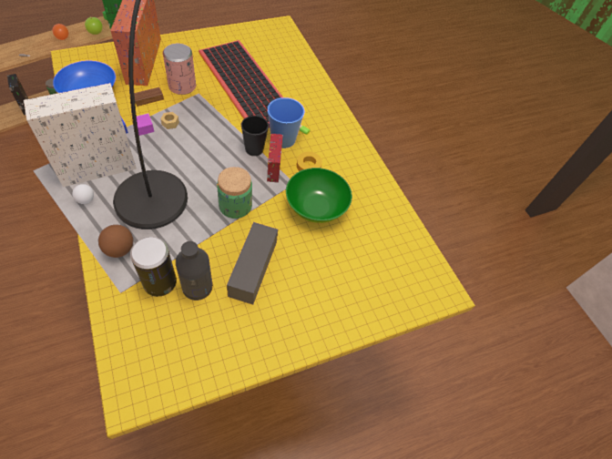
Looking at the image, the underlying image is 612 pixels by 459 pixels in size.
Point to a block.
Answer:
(148, 96)

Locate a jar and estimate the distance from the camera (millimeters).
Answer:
(234,192), 906 millimeters

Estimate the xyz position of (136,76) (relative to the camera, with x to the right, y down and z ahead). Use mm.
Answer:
(-451, -407, 1168)

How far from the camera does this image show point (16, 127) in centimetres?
208.2

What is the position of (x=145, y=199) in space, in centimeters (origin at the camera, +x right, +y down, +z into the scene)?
(-35.2, -6.5, 96.4)

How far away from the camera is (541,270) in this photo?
1.95 meters

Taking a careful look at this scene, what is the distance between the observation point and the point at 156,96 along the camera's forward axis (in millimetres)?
1154

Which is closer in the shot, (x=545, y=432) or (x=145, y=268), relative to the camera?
(x=145, y=268)

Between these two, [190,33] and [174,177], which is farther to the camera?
[190,33]

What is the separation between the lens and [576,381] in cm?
169.3

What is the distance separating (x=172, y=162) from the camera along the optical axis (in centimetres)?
105.4

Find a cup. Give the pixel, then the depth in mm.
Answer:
[254,140], 1038 mm

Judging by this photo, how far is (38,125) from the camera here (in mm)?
835

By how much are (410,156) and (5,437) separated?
78.25 inches

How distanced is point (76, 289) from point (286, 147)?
42.56 inches

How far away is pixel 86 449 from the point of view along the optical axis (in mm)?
1379

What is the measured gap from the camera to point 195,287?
0.82m

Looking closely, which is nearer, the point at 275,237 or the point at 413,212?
the point at 275,237

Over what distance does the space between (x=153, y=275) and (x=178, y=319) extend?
11.0 centimetres

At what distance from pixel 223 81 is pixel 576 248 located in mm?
1703
